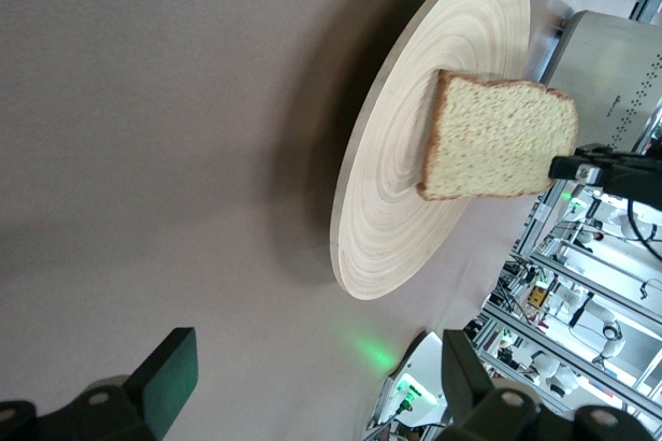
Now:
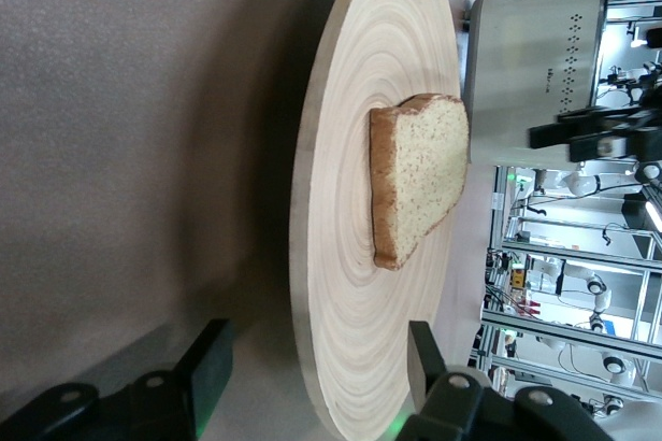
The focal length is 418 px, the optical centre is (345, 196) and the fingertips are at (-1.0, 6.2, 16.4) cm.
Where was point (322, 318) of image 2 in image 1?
[352, 200]
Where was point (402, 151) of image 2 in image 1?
[456, 108]
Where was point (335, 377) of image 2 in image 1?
[348, 242]
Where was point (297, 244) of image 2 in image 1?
[356, 134]
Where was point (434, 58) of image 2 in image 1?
[504, 53]
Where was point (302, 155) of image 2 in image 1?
[377, 84]
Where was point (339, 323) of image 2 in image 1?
[361, 212]
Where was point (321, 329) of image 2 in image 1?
[349, 206]
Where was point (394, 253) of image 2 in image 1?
[426, 184]
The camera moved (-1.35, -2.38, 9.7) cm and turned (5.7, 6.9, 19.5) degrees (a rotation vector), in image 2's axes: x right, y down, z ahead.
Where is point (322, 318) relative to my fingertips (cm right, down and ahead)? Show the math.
Match in image 1: (352, 200)
Lens distortion: small
Without the rotation = (352, 200) rotated by (-5.7, -6.9, -19.5) degrees = (310, 247)
Parallax in y = 247 - 318 = -71 px
Pixels from centre = 247 - 196 = 51 px
Depth = (focal length * move down - pixels from centre * move ahead) / parallax = (418 * (-2.38) - 51 * 9.7) / (-71) = (-994.84 - 494.7) / (-71) = -1489.54 / (-71) = 21.0 cm
Right of the camera = (x - centre x) * depth / focal length = (322 - 345) * 21.0 / 418 = -1.2 cm
Down from the camera = (y - centre y) * depth / focal length = (318 - 196) * 21.0 / 418 = 6.1 cm
Offset = (right, down, depth) - fingertips = (-1.2, 6.1, 21.0) - (-1.0, 6.2, 16.4) = (-0.2, -0.1, 4.6) cm
Between the fingers? no
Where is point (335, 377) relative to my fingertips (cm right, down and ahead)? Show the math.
Match in image 1: (348, 242)
Lens distortion: small
Without the rotation = (348, 242) rotated by (-5.7, -6.9, -19.5) degrees = (321, 289)
Parallax in y = 289 - 377 = -88 px
Pixels from centre = 289 - 196 = 93 px
Depth = (focal length * move down - pixels from centre * move ahead) / parallax = (418 * (-2.38) - 93 * 9.7) / (-88) = (-994.84 - 902.1) / (-88) = -1896.94 / (-88) = 21.6 cm
Right of the camera = (x - centre x) * depth / focal length = (335 - 345) * 21.6 / 418 = -0.5 cm
Down from the camera = (y - centre y) * depth / focal length = (377 - 196) * 21.6 / 418 = 9.4 cm
Offset = (right, down, depth) - fingertips = (-0.5, 9.4, 21.6) - (-1.0, 6.2, 16.4) = (0.5, 3.2, 5.2) cm
Between the fingers? no
